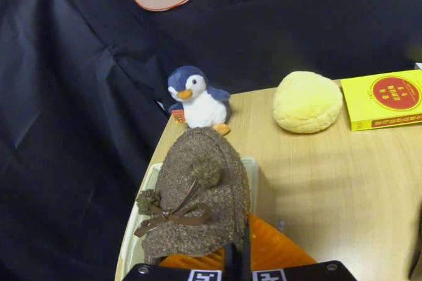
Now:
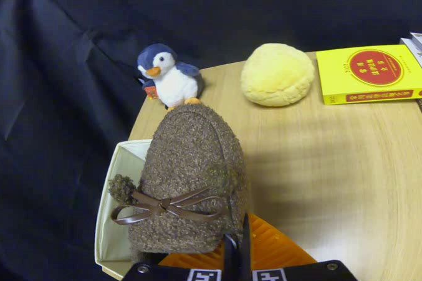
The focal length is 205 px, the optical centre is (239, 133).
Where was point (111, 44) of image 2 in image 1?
[133, 63]
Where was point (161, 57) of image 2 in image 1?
[194, 80]
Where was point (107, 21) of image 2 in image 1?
[130, 39]
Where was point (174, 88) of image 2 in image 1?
[204, 112]
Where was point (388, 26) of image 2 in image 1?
[404, 52]
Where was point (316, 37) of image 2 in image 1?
[340, 64]
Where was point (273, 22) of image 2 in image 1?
[300, 49]
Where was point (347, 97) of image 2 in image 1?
[372, 123]
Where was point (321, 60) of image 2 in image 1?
[346, 87]
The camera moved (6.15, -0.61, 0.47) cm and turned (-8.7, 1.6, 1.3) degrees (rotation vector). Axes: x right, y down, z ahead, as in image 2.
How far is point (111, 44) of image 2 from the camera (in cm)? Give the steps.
Match in image 1: (133, 63)
Lens distortion: too large to triangulate
Estimated depth ≈ 69.3 cm
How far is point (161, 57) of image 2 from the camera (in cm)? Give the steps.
Match in image 1: (194, 80)
Lens distortion: too large to triangulate
Estimated depth ≈ 44.3 cm
